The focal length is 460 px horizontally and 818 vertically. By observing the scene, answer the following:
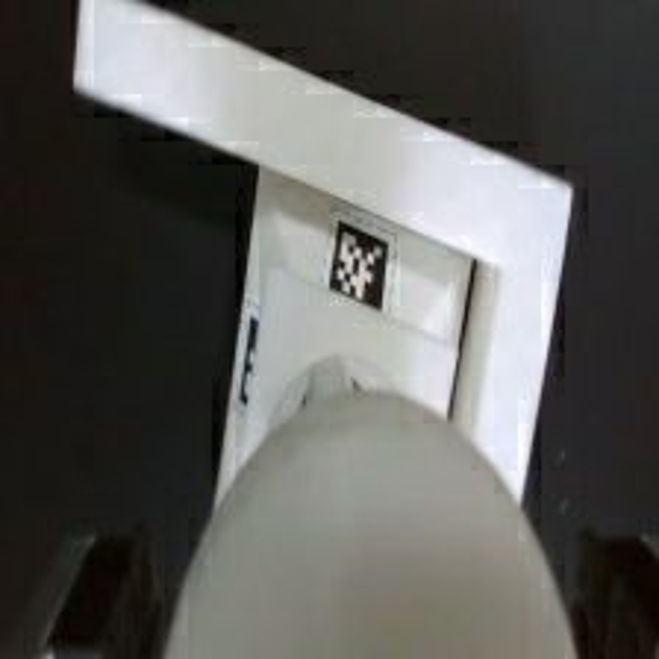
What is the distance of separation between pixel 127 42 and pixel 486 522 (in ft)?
0.473

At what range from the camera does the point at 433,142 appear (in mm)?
155

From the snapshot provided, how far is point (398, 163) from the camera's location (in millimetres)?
155

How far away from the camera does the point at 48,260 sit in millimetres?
191

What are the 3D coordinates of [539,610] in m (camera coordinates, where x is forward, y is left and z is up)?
(0.060, -0.026, -0.021)

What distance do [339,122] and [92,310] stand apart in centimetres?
11.4

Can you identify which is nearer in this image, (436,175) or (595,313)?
(436,175)

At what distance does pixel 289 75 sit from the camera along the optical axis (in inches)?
6.04

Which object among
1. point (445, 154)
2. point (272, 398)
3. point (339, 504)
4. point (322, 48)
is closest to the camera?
point (339, 504)

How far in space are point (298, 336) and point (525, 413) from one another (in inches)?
3.35

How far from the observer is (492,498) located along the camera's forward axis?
0.062 meters

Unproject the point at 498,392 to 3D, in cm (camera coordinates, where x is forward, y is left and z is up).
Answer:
(16.2, -5.7, -1.3)

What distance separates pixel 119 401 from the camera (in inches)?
7.68

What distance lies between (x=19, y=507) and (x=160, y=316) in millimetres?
79

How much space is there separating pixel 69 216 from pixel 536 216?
179 millimetres

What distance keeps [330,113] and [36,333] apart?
0.135 meters

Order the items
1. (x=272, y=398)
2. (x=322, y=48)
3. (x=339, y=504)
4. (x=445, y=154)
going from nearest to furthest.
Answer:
1. (x=339, y=504)
2. (x=272, y=398)
3. (x=445, y=154)
4. (x=322, y=48)

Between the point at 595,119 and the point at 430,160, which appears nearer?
the point at 430,160

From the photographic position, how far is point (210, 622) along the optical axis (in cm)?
5.9

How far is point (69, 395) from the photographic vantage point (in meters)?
0.195

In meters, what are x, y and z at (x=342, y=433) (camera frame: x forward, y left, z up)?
(0.063, -0.001, -0.008)

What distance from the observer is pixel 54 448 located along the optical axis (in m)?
0.197

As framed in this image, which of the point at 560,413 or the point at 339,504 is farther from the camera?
the point at 560,413
